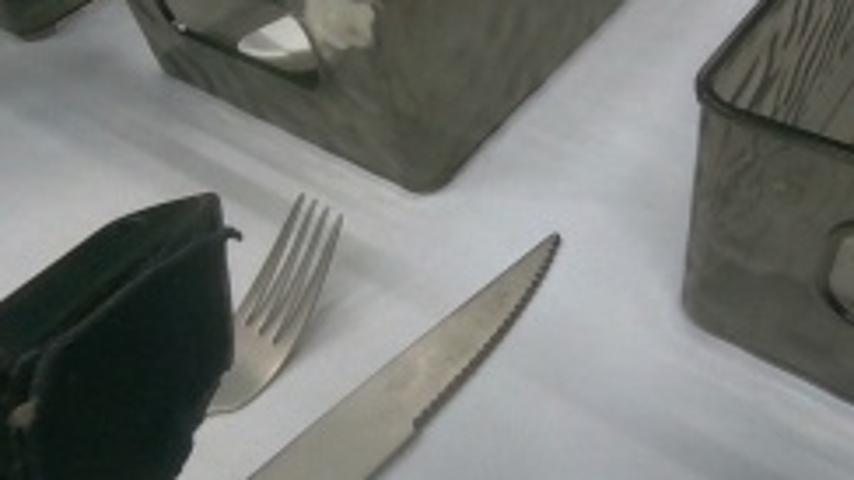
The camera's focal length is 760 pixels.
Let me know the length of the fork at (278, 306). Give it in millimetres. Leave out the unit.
60
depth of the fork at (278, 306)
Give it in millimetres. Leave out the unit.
214
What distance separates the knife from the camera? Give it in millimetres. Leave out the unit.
187
